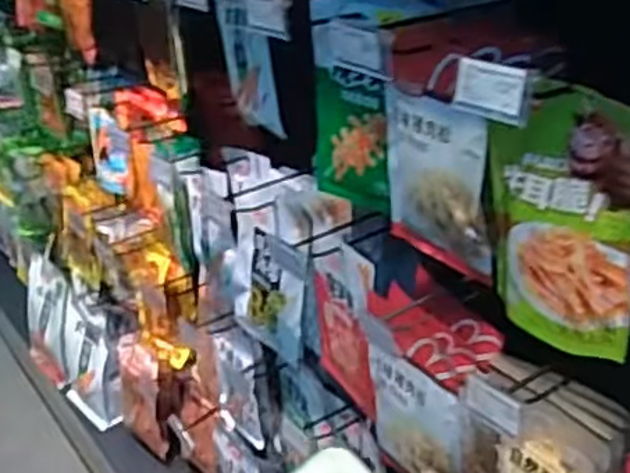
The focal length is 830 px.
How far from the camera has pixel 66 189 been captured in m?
2.007

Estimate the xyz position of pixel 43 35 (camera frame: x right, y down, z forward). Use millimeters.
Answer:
(-631, -468, 1967)

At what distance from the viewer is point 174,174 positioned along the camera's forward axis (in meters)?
1.402

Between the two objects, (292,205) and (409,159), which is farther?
(292,205)

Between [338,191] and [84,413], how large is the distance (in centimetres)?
139.5

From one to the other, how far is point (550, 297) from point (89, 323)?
1.604 m

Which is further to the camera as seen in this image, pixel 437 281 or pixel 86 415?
pixel 86 415

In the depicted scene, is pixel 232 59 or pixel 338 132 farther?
pixel 232 59

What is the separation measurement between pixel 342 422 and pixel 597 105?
0.753 meters

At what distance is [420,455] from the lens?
98.9 centimetres

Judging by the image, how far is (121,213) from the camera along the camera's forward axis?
6.397 feet

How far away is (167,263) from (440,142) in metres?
0.994

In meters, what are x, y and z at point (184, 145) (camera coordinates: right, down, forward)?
(-0.222, -0.155, 1.426)

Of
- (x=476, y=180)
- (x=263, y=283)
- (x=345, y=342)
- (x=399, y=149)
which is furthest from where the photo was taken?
(x=263, y=283)

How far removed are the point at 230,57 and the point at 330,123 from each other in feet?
1.071

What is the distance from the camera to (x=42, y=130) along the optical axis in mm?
2163

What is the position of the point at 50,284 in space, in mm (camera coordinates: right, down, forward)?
(-720, 131, 2303)

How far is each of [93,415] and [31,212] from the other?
57.6cm

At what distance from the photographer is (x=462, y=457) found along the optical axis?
0.941m

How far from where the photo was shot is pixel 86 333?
2.165 m

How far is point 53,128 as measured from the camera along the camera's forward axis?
6.991 feet

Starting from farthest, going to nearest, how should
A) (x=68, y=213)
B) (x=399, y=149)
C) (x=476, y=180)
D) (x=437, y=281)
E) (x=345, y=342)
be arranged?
1. (x=68, y=213)
2. (x=345, y=342)
3. (x=437, y=281)
4. (x=399, y=149)
5. (x=476, y=180)

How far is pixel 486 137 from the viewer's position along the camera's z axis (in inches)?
31.51
